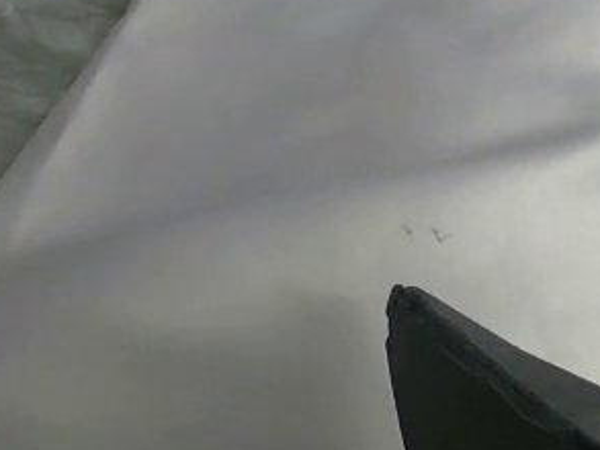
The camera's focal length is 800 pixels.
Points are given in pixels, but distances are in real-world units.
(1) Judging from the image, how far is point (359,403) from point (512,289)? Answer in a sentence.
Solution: A straight line from point (359,403) to point (512,289) would be 4.6 cm long.
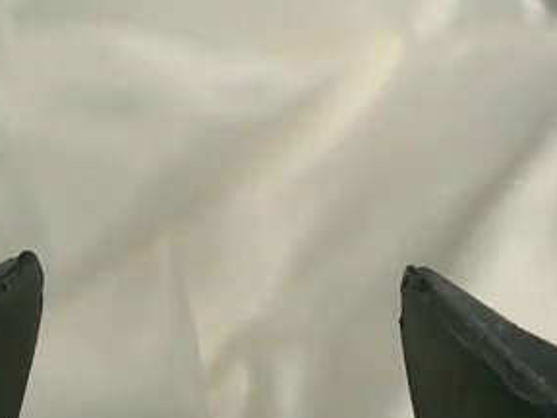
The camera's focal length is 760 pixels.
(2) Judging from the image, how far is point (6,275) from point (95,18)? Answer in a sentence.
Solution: A straight line from point (6,275) to point (95,18) would be 26.2 cm long.
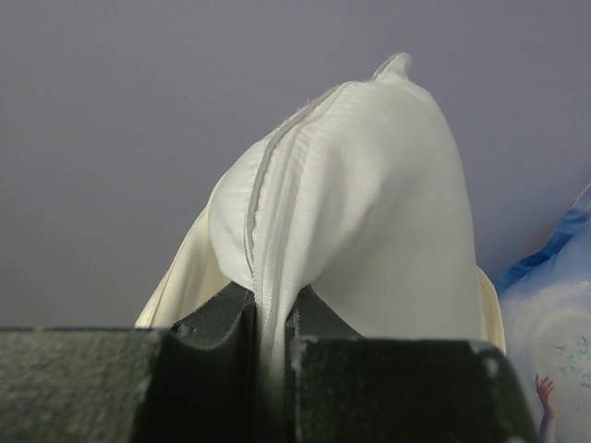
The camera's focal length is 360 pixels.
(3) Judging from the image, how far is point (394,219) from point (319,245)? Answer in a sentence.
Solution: A straight line from point (394,219) to point (319,245) would be 5.8 cm long.
